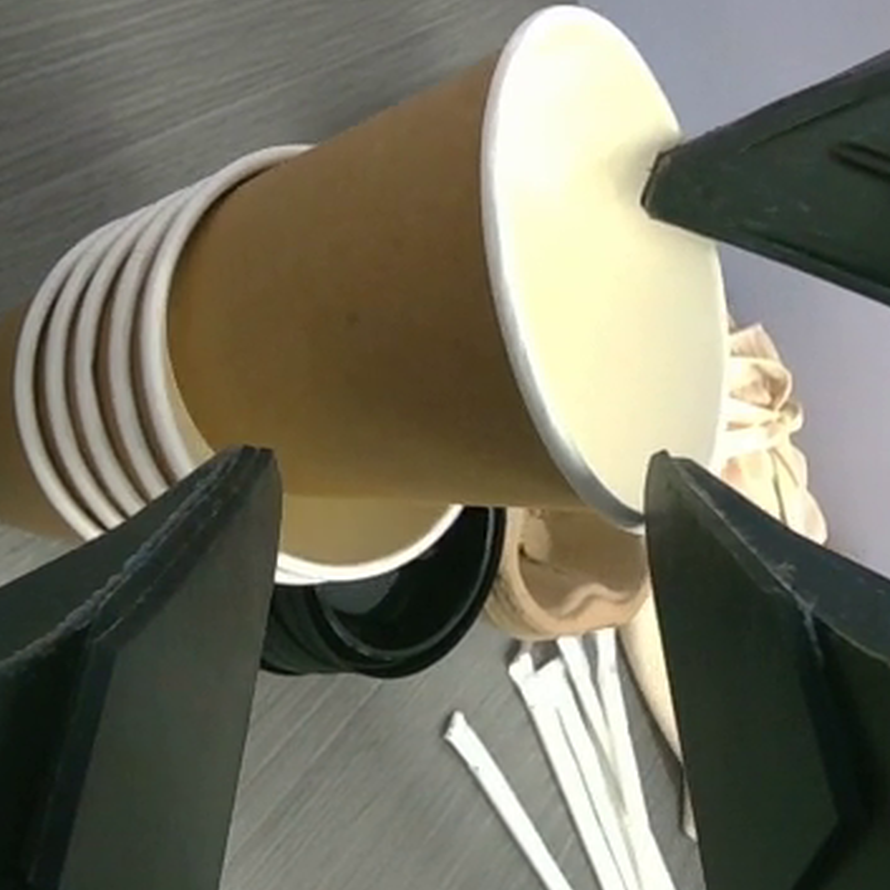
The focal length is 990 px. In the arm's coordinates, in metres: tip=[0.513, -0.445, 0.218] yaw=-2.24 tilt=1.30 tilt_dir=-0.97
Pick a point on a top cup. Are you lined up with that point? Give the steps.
Top cup: pixel (407, 323)
Spot straight below the gripper: (459, 474)
Offset right in the image ≈ -0.016 m
Offset up in the image ≈ 0.018 m
Image right, in the arm's axes = (cos(yaw), sin(yaw)) = (cos(-2.24), sin(-2.24)) = (-0.620, -0.784)
Image up, in the arm's axes = (-sin(yaw), cos(yaw)) = (0.784, -0.620)
Move = offset right * image right + offset up * image up = -0.016 * (-0.620, -0.784) + 0.018 * (0.784, -0.620) = (0.024, 0.001) m
New position = tip + move = (0.513, -0.445) + (0.024, 0.001) = (0.537, -0.444) m
Length of the move = sqrt(0.024^2 + 0.001^2) = 0.024 m
Lined up (within 0.02 m)? 0.024 >= 0.02, so no
